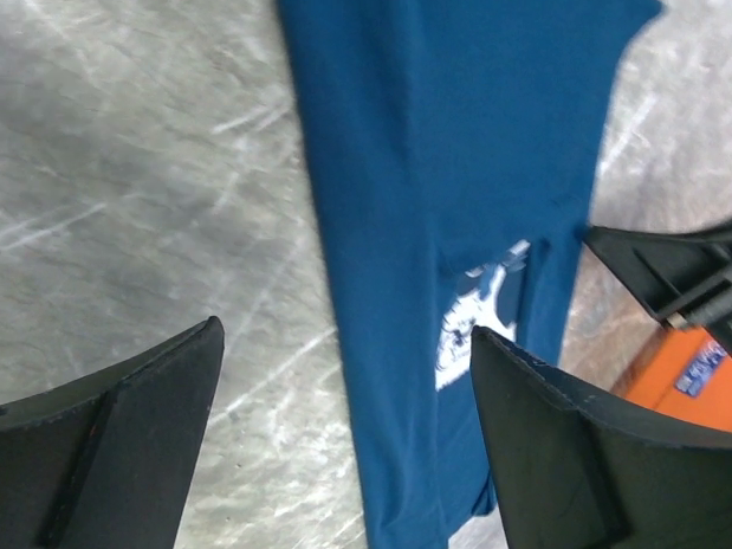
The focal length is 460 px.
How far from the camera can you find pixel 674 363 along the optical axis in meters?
0.646

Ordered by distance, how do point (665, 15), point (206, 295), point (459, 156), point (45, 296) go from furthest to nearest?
point (665, 15)
point (459, 156)
point (206, 295)
point (45, 296)

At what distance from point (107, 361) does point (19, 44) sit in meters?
0.122

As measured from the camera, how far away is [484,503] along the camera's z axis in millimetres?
543

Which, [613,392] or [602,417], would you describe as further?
[613,392]

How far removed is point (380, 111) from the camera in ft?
0.703

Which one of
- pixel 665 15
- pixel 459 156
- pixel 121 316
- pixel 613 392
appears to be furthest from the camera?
pixel 613 392

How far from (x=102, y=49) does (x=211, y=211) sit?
6.9 cm

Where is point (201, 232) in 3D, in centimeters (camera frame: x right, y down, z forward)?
(-7.1, -1.8, 19.8)

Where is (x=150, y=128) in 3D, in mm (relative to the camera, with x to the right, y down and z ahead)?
(-79, -54, 169)

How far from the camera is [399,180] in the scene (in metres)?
0.240

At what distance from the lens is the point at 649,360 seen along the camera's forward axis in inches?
26.34

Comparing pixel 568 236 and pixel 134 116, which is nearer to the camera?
pixel 134 116

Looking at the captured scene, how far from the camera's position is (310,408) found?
0.952ft

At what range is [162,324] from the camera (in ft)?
0.673

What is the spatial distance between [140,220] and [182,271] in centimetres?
2.9

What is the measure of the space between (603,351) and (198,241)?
555mm

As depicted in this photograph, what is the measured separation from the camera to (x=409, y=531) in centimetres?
45.2

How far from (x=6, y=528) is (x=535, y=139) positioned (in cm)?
30.7

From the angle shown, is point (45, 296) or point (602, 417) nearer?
point (602, 417)

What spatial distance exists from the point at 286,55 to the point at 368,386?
19.9 centimetres

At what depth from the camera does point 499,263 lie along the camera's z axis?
1.137 ft

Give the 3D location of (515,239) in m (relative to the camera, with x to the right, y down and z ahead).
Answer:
(0.102, -0.024, 0.316)
